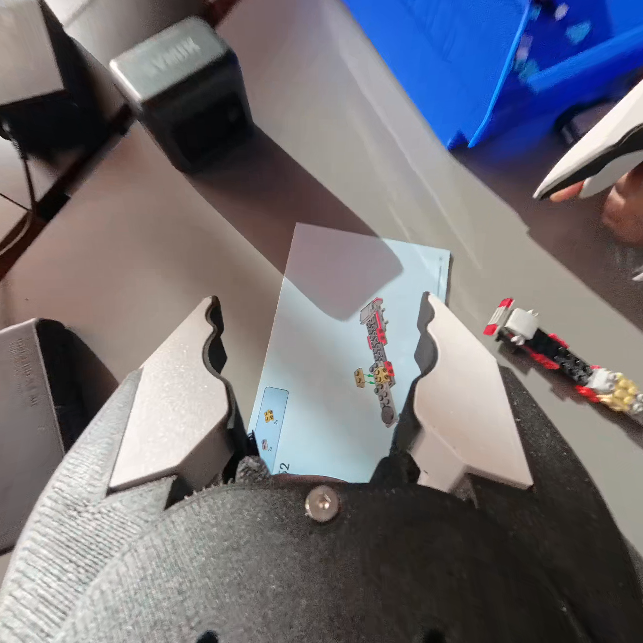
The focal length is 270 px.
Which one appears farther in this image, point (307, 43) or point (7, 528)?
point (307, 43)

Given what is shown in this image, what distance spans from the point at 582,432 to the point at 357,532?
0.239 metres

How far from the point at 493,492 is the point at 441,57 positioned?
0.882 feet

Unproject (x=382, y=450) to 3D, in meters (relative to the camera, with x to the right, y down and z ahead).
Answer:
(0.042, 0.089, 0.185)

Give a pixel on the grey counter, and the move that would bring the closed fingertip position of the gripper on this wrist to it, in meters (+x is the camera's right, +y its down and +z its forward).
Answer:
(146, 264), offset (-0.135, -0.027, 0.055)

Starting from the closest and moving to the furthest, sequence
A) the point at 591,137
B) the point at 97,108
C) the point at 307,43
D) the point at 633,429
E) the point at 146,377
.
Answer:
the point at 146,377
the point at 591,137
the point at 633,429
the point at 97,108
the point at 307,43

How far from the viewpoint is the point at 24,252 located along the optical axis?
205 mm

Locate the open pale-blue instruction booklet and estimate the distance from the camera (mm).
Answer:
(323, 400), 191 mm

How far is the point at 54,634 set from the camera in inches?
1.56

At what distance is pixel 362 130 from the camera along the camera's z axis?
0.237m

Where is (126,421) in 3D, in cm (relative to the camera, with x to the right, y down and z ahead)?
(-5.0, 2.6, 6.9)

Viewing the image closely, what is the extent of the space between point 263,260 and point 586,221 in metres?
0.272

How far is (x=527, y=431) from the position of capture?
67 mm

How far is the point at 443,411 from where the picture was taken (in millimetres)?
72

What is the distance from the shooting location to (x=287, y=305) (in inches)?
8.06

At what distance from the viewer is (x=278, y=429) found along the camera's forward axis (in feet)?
0.609

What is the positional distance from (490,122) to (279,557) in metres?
0.260

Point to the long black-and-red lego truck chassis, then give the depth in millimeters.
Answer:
(560, 362), 191 millimeters

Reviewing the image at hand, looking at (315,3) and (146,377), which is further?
(315,3)

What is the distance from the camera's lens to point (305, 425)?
0.614 ft
